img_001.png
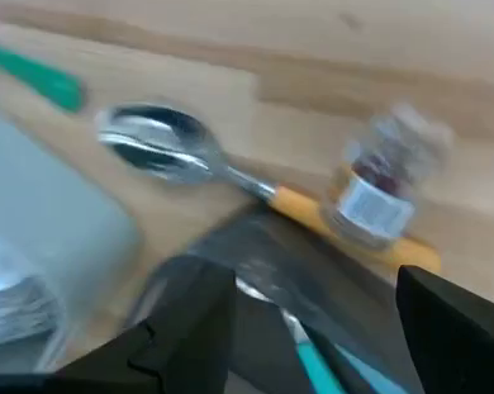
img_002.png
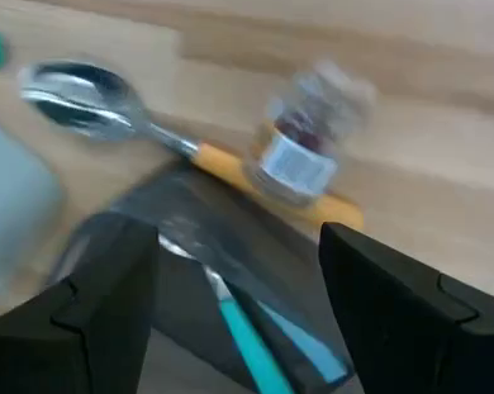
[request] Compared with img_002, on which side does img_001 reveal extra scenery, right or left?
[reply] left
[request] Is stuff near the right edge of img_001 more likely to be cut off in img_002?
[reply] no
